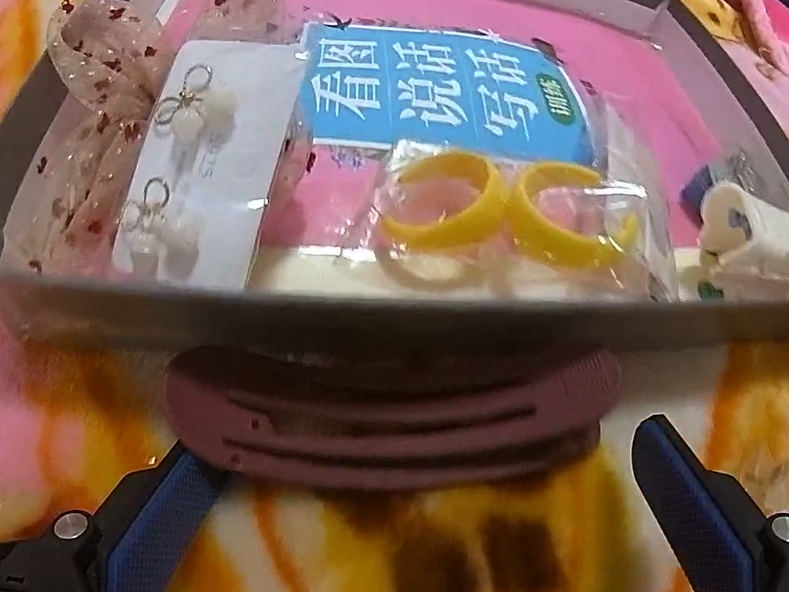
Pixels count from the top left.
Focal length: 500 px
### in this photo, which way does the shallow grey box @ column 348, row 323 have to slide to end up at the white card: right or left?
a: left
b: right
a

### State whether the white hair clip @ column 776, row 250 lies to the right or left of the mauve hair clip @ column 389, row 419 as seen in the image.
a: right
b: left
a

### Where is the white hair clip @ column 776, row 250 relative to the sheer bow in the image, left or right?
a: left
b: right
b

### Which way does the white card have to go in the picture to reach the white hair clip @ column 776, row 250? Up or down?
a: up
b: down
b

